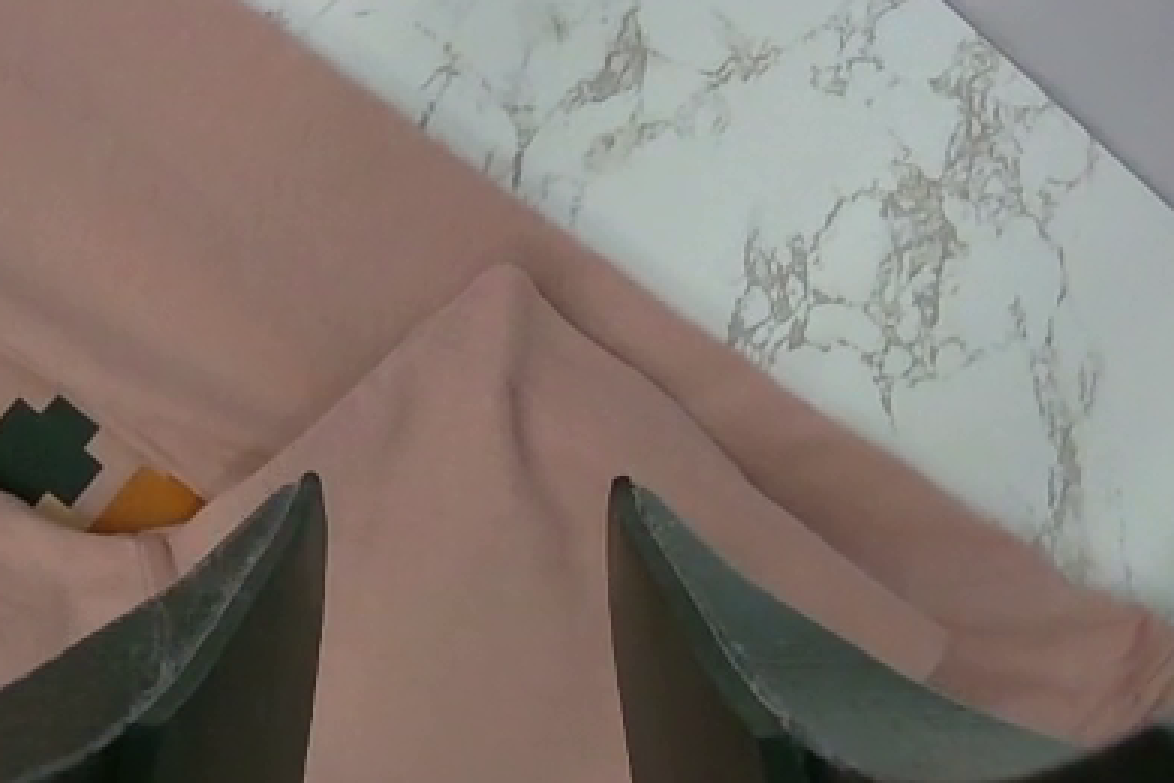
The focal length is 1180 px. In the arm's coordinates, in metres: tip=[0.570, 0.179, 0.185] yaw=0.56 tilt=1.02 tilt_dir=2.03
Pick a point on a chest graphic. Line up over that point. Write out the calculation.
Chest graphic: pixel (16, 426)
Where the gripper would land: (364, 522)
Error right in the picture ≈ -0.088 m
Error up in the picture ≈ 0.025 m
Picture right, in the arm's axes = (cos(yaw), sin(yaw)) = (cos(0.56), sin(0.56)) = (0.847, 0.531)
Picture up, in the arm's axes = (-sin(yaw), cos(yaw)) = (-0.531, 0.847)
Move = error right · picture right + error up · picture up = -0.088 · (0.847, 0.531) + 0.025 · (-0.531, 0.847) = (-0.088, -0.026) m
New position = tip + move = (0.570, 0.179) + (-0.088, -0.026) = (0.482, 0.153) m
Length of the move = √((-0.088)² + (-0.026)²) = 0.092 m
Already lined up (within 0.02 m)? 0.092 ≥ 0.02, so no
